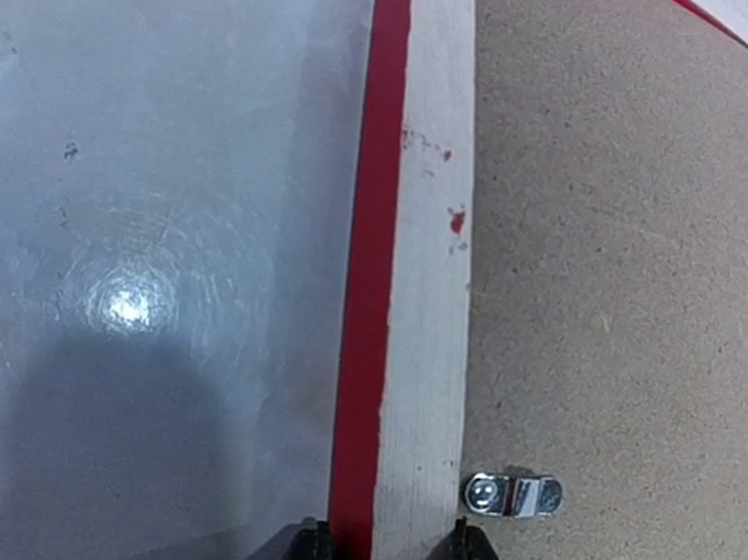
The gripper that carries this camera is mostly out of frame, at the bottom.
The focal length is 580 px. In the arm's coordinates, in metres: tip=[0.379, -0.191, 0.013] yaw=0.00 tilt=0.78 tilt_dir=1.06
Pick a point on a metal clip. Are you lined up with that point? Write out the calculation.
Metal clip: at (512, 495)
Going straight down, the gripper lands at: (385, 552)
Offset right in the image ≈ 0.027 m
Offset up in the image ≈ 0.008 m
Image right, in the arm's axes = (cos(yaw), sin(yaw)) = (cos(0.00), sin(0.00)) = (1.000, 0.000)
Image up, in the arm's axes = (-sin(yaw), cos(yaw)) = (0.000, 1.000)
Move = offset right × image right + offset up × image up = 0.027 × (1.000, 0.000) + 0.008 × (0.000, 1.000) = (0.027, 0.008) m
New position = tip + move = (0.379, -0.191) + (0.027, 0.008) = (0.406, -0.183) m
Length of the move = √(0.027² + 0.008²) = 0.028 m
Lined up (within 0.02 m)? 0.028 ≥ 0.02, so no
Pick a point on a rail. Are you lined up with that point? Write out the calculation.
Rail: at (427, 284)
Going straight down, the gripper lands at: (385, 552)
Offset right in the image ≈ 0.004 m
Offset up in the image ≈ 0.047 m
Image right, in the arm's axes = (cos(yaw), sin(yaw)) = (cos(0.00), sin(0.00)) = (1.000, 0.000)
Image up, in the arm's axes = (-sin(yaw), cos(yaw)) = (0.000, 1.000)
Move = offset right × image right + offset up × image up = 0.004 × (1.000, 0.000) + 0.047 × (0.000, 1.000) = (0.004, 0.047) m
New position = tip + move = (0.379, -0.191) + (0.004, 0.047) = (0.383, -0.144) m
Length of the move = √(0.004² + 0.047²) = 0.047 m
Lined up (within 0.02 m)? 0.047 ≥ 0.02, so no
